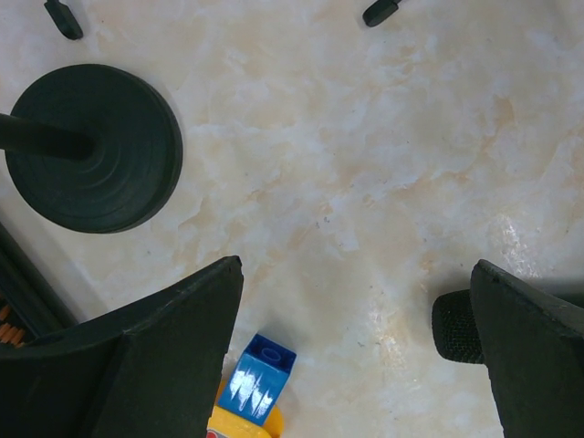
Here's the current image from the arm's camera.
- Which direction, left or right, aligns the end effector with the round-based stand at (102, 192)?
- Left
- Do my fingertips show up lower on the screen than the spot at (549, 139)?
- Yes
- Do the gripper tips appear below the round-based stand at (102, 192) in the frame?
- Yes
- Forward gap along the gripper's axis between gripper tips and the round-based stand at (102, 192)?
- About 0.091m
